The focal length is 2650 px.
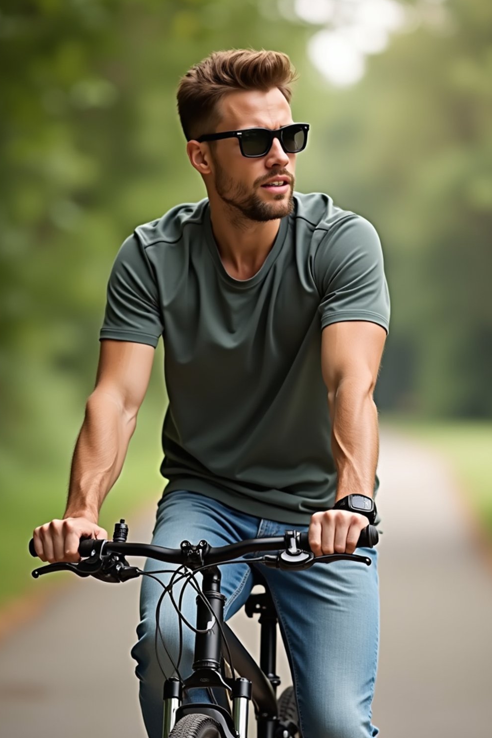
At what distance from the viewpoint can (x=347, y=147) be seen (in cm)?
7825

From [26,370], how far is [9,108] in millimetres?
12433

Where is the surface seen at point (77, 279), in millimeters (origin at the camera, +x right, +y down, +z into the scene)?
(-1890, -1010, 29735)

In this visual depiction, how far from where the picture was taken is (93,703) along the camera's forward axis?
1280cm

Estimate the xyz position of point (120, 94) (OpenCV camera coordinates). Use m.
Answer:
(-1.52, -3.31, 31.91)

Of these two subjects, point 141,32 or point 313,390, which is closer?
point 313,390

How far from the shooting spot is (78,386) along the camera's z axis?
121ft

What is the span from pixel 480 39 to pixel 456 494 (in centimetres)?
1970

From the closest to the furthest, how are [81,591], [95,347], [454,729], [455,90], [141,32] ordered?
[454,729] → [81,591] → [141,32] → [95,347] → [455,90]

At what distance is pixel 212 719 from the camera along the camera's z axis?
5.73 m

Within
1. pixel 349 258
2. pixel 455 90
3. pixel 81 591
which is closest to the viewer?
pixel 349 258

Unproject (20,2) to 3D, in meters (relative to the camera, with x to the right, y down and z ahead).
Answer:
(-1.78, -2.88, 20.80)

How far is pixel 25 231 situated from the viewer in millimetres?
27548

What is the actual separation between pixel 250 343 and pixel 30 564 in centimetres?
1319

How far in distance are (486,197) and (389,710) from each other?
3082 centimetres

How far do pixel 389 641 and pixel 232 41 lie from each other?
52.8ft

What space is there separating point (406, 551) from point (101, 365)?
15994 mm

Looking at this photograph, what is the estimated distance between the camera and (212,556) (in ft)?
18.5

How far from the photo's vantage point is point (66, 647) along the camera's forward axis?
1510 centimetres

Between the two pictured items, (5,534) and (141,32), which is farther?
(141,32)

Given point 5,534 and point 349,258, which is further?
point 5,534

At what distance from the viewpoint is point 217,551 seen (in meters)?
5.62

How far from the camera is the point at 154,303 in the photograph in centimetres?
760
